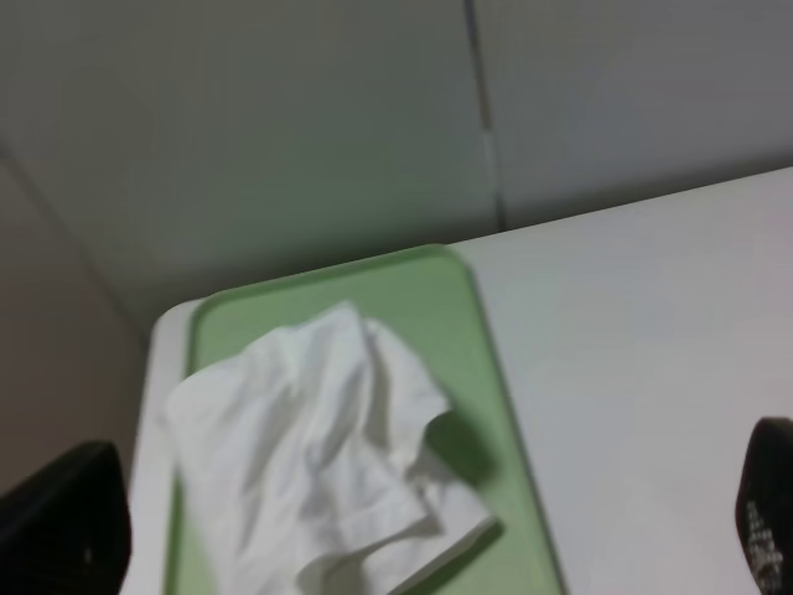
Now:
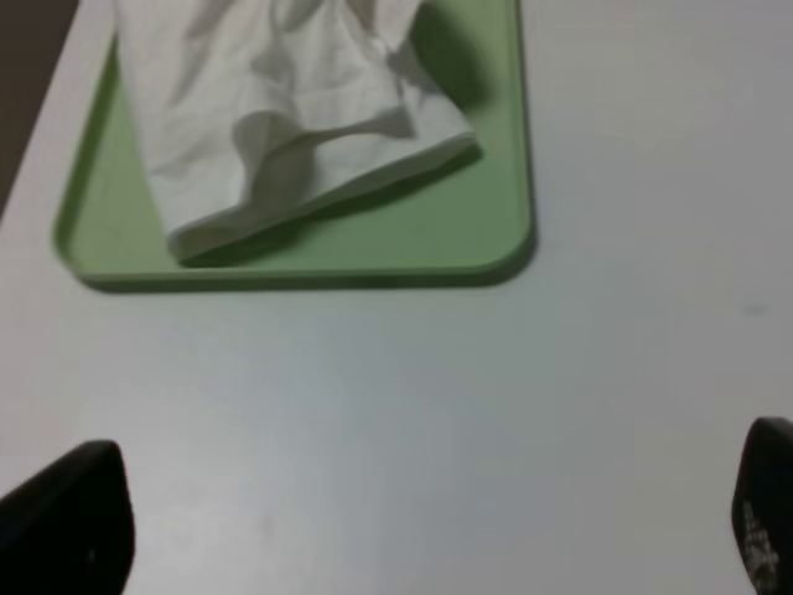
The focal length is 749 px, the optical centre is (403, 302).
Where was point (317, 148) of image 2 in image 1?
[365, 560]
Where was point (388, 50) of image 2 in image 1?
[406, 465]
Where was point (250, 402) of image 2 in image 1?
out of view
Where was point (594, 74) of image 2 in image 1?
[579, 426]
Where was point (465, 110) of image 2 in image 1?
[479, 488]
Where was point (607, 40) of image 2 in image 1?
[582, 389]
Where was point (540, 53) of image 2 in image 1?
[530, 414]
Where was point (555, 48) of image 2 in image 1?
[541, 407]
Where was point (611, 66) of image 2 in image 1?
[592, 414]
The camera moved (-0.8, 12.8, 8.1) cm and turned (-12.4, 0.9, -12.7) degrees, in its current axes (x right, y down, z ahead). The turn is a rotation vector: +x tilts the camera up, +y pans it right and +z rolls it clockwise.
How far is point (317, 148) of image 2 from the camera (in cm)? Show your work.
In image 1: (365, 560)
Lens distortion: small
Without the rotation = (365, 560) rotated by (12.4, -0.9, 12.7) degrees = (319, 375)
Disparity in y = 375 - 148 = 227 px
Pixels from centre = 375 - 302 = 73 px
Depth = (focal length × move down - pixels from centre × move ahead) / disparity = (749 × 12.8 - 73 × 8.1) / 227 = (9587.2 - 591.3) / 227 = 8995.9 / 227 = 39.6 cm
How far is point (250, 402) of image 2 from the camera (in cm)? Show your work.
In image 1: out of view, so can't triangulate
Depth by eye ≈ 34.4 cm
